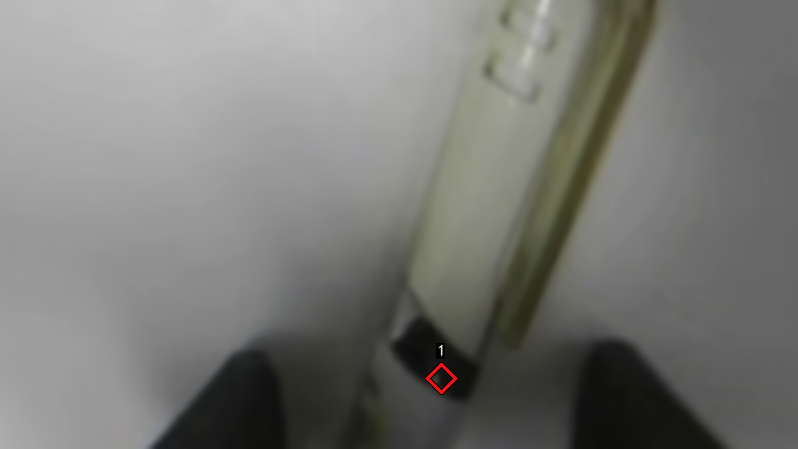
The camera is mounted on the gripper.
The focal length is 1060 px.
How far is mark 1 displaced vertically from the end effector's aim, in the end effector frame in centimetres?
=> Up 1.3 cm
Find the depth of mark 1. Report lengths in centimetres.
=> 10.7 cm
